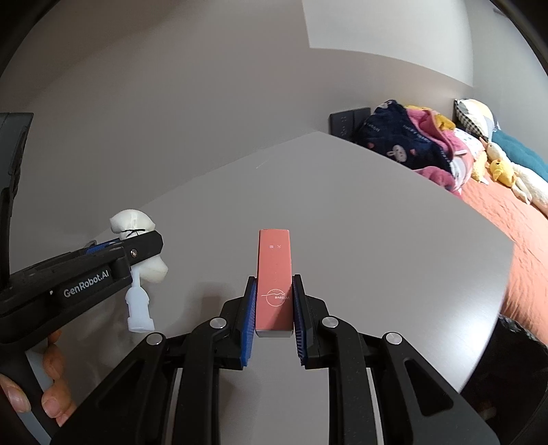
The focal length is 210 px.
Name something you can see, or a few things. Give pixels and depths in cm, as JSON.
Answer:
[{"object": "box", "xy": [275, 277], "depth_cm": 11.3}]

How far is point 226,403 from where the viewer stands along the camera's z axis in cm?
12.6

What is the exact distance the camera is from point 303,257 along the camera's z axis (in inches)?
8.72

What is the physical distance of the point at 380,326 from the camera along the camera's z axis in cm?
15.4

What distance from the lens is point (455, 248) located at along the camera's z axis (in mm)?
187

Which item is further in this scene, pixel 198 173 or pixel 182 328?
pixel 198 173

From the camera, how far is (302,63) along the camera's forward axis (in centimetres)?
34.5

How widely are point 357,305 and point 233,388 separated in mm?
131

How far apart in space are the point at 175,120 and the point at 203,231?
210 mm

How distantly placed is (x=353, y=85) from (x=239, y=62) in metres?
0.327

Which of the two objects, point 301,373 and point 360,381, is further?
point 301,373

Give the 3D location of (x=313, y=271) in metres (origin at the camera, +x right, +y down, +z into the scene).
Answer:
(0.039, 0.041, 0.207)

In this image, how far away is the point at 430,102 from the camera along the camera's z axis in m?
0.687

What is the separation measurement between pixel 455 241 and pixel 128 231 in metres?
0.352

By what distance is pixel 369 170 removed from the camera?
321mm

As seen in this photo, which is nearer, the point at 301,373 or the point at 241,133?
the point at 301,373

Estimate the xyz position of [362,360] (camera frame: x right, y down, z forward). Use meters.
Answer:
(0.028, 0.042, 0.054)

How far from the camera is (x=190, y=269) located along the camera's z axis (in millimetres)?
230
